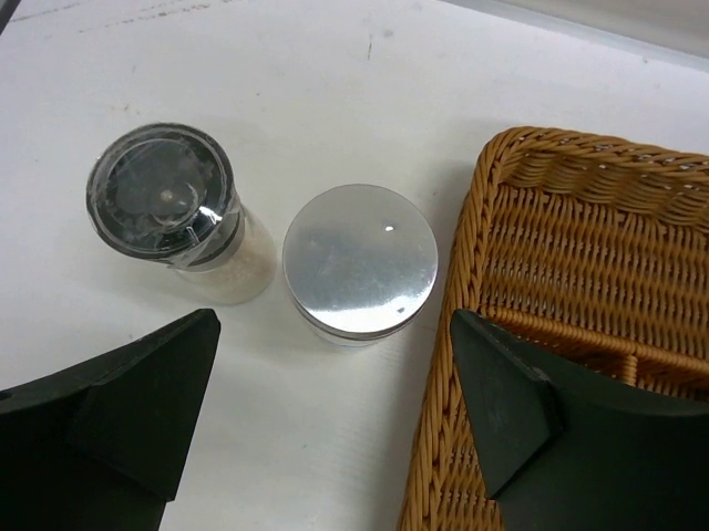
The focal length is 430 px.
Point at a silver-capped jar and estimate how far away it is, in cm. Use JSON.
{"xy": [360, 253], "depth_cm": 15.8}
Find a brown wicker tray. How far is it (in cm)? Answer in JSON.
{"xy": [579, 251], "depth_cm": 30.7}
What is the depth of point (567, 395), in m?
0.074
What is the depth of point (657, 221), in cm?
31.0
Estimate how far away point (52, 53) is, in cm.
34.7
